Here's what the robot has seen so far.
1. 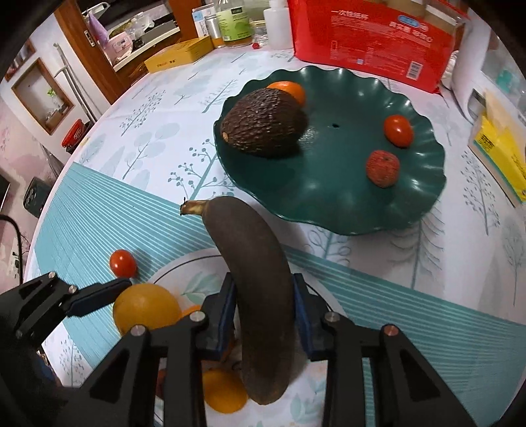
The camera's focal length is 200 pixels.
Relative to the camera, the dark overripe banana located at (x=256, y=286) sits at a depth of 9.9 centimeters.
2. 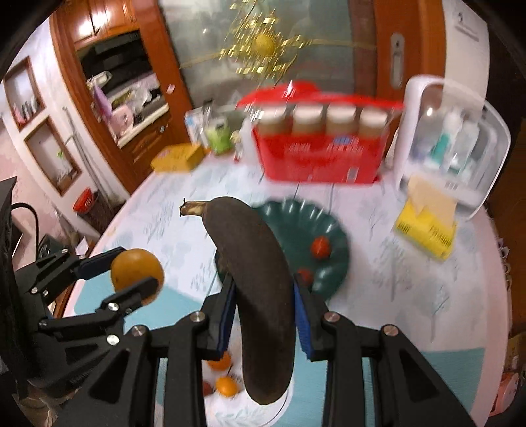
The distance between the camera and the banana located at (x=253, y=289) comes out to 10.0 centimeters.
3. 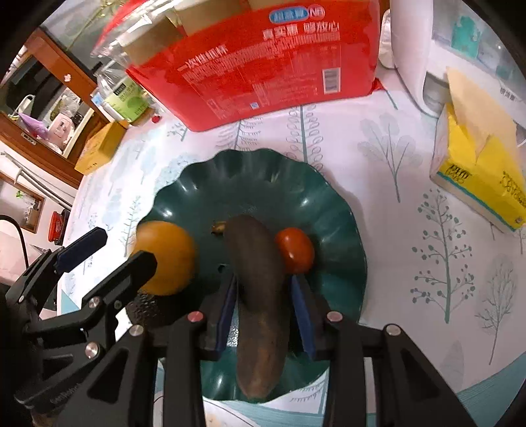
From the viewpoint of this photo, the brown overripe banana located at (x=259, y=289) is 10.9 centimeters away.
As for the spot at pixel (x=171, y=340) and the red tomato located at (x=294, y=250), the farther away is the red tomato located at (x=294, y=250).
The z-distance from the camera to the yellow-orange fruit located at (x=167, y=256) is 13.2 centimeters.
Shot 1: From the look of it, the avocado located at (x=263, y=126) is 13.9 centimeters from the camera.
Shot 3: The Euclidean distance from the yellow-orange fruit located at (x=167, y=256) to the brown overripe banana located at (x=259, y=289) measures 7.2 centimeters.
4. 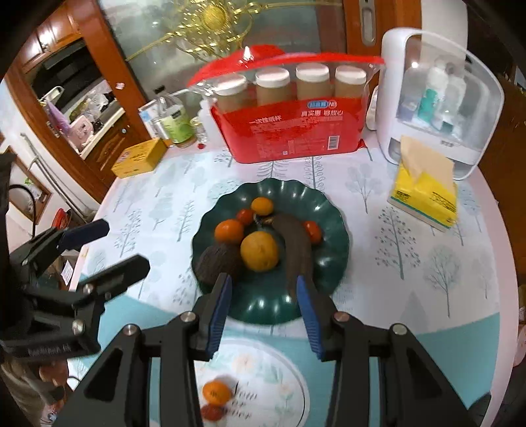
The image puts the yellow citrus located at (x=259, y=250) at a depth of 25.7 centimeters.
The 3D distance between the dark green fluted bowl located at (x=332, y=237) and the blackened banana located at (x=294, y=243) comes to 7.3 centimeters.
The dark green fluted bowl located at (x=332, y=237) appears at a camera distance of 28.8 centimeters.
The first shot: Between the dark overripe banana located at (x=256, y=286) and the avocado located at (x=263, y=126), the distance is 11.3 centimeters.
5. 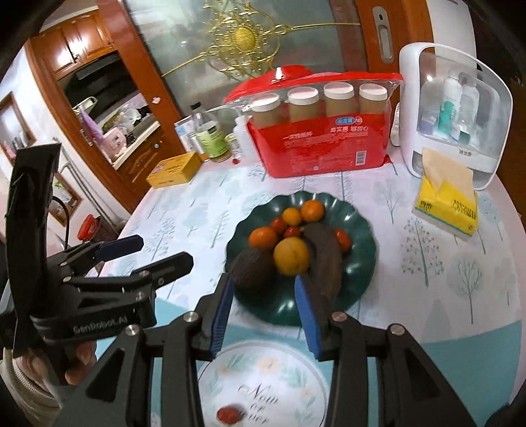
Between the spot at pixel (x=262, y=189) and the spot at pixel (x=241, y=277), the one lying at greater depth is the spot at pixel (x=262, y=189).
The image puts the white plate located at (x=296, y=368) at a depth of 22.0 centimeters.
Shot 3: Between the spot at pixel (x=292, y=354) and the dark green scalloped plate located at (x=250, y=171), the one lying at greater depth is the dark green scalloped plate located at (x=250, y=171).
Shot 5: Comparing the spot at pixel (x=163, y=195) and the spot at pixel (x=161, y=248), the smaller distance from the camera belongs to the spot at pixel (x=161, y=248).
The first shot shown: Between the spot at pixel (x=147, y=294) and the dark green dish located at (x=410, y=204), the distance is 20.5 centimeters.
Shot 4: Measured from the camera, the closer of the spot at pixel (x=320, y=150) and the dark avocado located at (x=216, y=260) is the dark avocado located at (x=216, y=260).
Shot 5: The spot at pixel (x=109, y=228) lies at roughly 116.9 centimeters from the camera.
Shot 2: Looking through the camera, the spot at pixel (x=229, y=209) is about 11.7 centimeters away.
